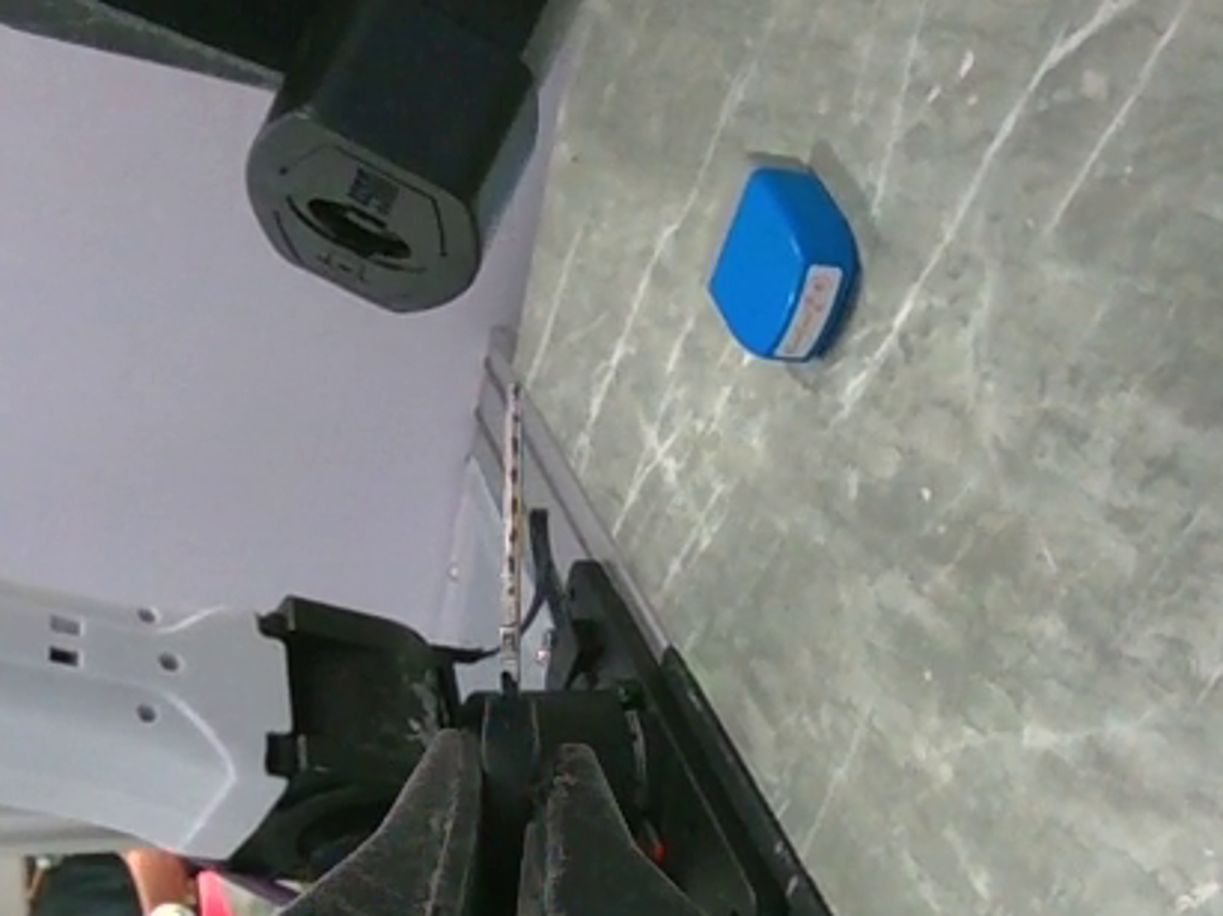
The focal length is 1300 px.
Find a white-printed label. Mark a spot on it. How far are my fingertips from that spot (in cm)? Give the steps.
Where the fingertips would meet: pixel (529, 766), depth: about 14.9 cm
White-printed label: pixel (813, 310), depth: about 35.3 cm
Ahead = object depth - fingertip depth = 35.3 - 14.9 = 20.4 cm
Right of the fingertips: about 7.0 cm
Down from the fingertips: about -9.9 cm
Straight-line distance = sqrt(ahead^2 + right^2 + down^2) = sqrt(20.4^2 + 7.0^2 + (-9.9)^2) = 23.7 cm
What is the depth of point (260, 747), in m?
0.380
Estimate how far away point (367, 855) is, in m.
0.104
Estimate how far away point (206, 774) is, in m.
0.374
